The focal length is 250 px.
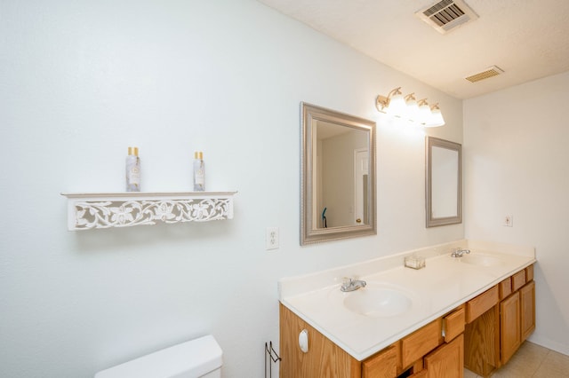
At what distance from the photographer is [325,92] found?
153 cm

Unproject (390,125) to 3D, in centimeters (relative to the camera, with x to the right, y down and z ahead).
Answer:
(81, -49, 188)

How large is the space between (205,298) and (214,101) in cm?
93

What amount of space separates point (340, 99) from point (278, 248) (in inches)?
40.0

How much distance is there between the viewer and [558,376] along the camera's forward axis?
1.78 meters

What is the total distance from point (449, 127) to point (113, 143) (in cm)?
277

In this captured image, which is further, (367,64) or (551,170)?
(551,170)

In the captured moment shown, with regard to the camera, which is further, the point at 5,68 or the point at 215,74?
the point at 215,74

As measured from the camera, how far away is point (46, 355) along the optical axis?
85 centimetres

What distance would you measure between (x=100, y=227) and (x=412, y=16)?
183 cm

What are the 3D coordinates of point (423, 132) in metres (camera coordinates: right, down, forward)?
(1.21, -0.49, 2.13)

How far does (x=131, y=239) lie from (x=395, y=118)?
1893 mm

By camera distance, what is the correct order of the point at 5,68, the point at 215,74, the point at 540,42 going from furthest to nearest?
1. the point at 540,42
2. the point at 215,74
3. the point at 5,68

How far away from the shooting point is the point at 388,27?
4.83 feet

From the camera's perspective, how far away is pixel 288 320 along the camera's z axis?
1274 millimetres

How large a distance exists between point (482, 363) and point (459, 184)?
1547mm

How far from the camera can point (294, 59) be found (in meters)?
1.41

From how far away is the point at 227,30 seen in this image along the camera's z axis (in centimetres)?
120

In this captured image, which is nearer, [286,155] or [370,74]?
[286,155]

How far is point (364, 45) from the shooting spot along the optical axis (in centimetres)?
164

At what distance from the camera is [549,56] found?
179 cm

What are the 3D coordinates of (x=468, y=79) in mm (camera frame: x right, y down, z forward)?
(1581, -946, 2111)

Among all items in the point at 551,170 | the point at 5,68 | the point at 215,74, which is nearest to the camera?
the point at 5,68
